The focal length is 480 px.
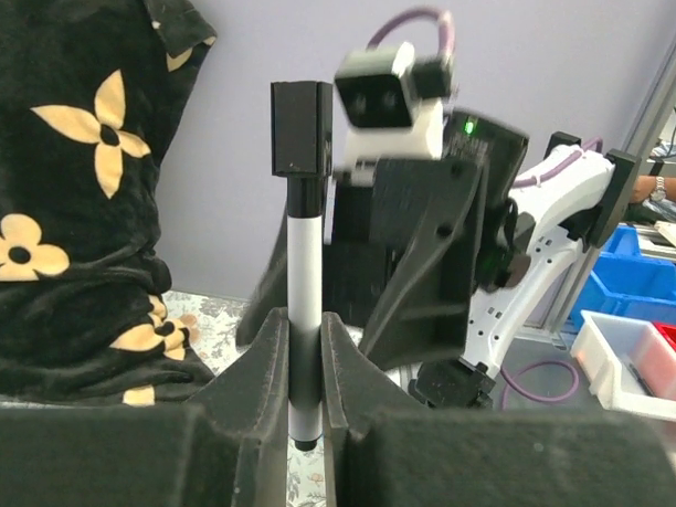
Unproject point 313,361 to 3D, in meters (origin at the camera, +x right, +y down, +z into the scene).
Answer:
(-0.007, 0.030, 0.130)

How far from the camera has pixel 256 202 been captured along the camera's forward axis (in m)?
0.811

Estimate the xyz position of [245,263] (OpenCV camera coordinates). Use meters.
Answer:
(-0.169, 0.018, 0.860)

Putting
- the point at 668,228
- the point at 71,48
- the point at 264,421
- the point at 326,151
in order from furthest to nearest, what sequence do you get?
the point at 668,228 → the point at 71,48 → the point at 326,151 → the point at 264,421

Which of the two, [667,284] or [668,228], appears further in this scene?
[668,228]

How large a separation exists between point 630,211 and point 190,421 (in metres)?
1.593

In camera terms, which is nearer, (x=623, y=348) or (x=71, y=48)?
(x=71, y=48)

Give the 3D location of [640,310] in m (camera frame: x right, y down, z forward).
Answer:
(0.524, 0.100, 0.843)

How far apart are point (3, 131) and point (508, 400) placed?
790mm

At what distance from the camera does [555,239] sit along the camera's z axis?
560mm

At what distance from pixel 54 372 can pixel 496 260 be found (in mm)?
568

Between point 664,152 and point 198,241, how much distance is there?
0.902m

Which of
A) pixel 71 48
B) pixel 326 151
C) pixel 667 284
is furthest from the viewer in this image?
pixel 667 284

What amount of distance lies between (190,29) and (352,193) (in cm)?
50.2

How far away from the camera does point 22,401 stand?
59.9cm

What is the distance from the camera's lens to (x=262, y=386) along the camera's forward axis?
0.086 metres

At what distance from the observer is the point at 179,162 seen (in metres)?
0.773

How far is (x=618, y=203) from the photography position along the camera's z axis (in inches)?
20.78

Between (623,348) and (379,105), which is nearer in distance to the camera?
(379,105)

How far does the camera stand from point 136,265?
0.678 meters

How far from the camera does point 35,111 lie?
563 mm

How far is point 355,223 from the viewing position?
0.932 feet

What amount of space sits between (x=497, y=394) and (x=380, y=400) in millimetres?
735
